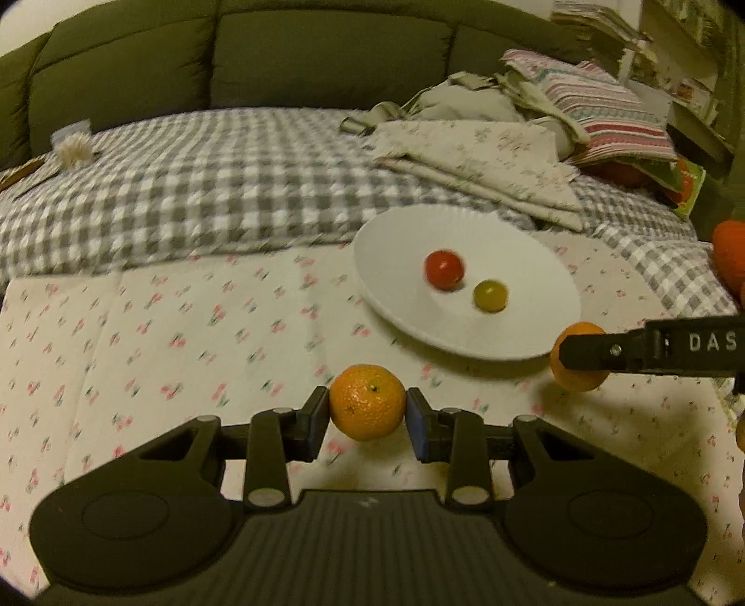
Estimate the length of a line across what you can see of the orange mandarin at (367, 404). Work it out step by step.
Physical size ≈ 3.4 cm
Edge pixels: (367, 364), (367, 441)
Size in the image = 441 - 364 = 77 px
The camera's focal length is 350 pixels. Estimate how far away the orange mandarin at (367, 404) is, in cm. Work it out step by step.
Distance from the camera = focal length · physical size / size in the image = 350 · 3.4 / 77 = 15.5 cm
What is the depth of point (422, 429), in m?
0.11
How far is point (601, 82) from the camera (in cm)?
49.3
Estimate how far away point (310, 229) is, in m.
0.34
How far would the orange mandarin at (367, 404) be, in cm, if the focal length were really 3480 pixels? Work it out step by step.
Distance from the camera = focal length · physical size / size in the image = 3480 · 3.4 / 77 = 153.7 cm
